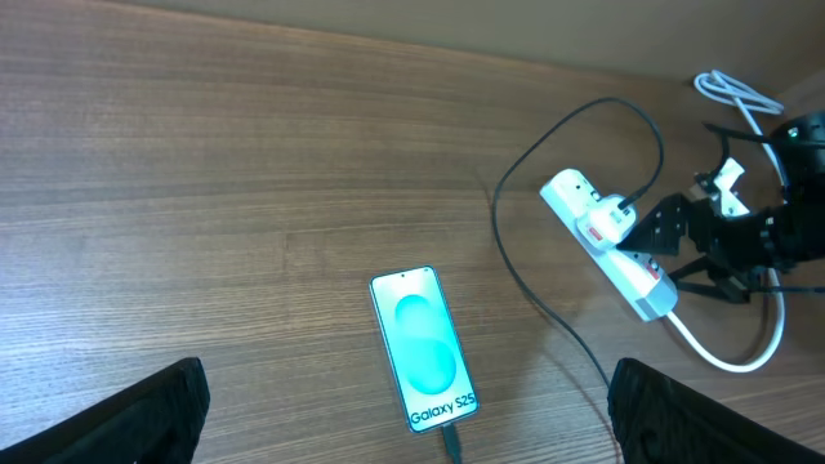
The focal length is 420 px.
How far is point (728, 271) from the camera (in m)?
0.425
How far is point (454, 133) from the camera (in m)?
0.532
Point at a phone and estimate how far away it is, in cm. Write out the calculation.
Location: (440, 398)
Endpoints: (397, 272), (446, 423)
Apparent span = sqrt((446 - 397)^2 + (423 - 272)^2) = 159 px
Actual span: about 14.6 cm
Distance = focal length * actual span / apparent span = 420 * 14.6 / 159 = 38.6 cm
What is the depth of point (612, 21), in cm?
60.2
